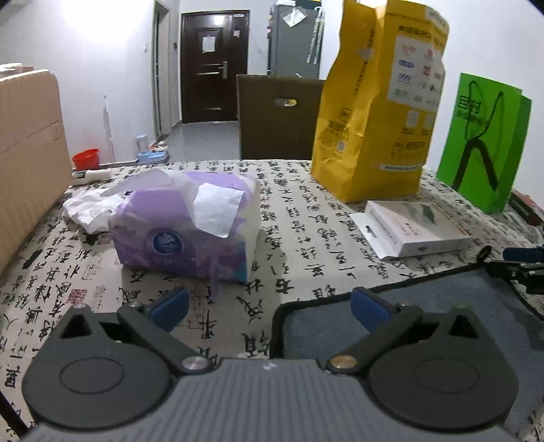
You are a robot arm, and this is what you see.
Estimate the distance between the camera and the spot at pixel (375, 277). Approx. 23.4 cm.
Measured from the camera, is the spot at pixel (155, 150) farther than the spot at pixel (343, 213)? Yep.
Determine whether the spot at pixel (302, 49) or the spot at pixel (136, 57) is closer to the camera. The spot at pixel (136, 57).
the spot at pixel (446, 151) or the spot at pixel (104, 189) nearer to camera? The spot at pixel (104, 189).
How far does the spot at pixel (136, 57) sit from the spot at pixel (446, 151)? Approx. 281.5 cm.
